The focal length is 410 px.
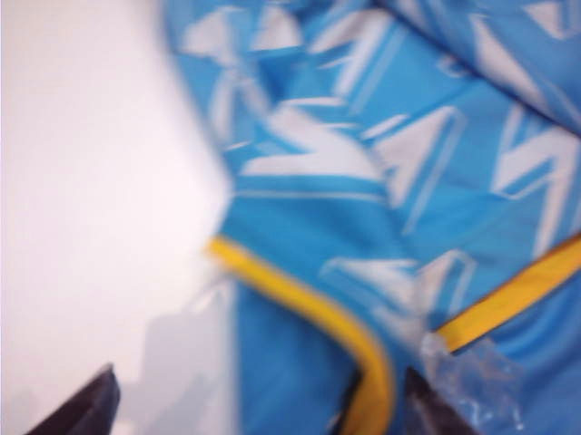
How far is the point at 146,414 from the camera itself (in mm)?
195

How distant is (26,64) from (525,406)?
0.327 m

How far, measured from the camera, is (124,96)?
0.774 feet

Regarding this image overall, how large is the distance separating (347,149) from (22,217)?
17.3cm

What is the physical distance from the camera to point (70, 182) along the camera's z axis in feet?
0.723

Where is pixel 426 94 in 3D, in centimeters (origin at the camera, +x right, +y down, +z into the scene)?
(7.7, -7.5, 25.0)

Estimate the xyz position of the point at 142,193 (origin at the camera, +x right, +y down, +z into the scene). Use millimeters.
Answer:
(-83, -14, 222)

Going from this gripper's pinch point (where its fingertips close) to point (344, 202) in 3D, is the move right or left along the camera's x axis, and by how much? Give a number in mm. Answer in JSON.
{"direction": "right", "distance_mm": 32}

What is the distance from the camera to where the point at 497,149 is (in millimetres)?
244

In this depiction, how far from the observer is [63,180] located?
22.0 centimetres

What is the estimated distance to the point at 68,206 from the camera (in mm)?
218

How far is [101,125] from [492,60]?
23.5cm

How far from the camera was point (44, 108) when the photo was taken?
0.755 ft

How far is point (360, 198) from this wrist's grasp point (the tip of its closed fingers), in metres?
0.124

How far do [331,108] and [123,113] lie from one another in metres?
0.118

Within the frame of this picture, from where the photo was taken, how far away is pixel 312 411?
0.620ft

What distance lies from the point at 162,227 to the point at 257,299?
64 millimetres

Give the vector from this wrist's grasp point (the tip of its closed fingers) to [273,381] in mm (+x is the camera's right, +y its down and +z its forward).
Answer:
(-2, 39, 99)

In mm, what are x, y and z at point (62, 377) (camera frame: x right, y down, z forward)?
(-112, 76, 197)

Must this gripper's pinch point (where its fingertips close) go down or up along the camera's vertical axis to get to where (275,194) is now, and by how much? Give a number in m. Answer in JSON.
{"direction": "up", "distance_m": 0.050}

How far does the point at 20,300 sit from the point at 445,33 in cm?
28.2

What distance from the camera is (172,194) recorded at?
22.3 cm
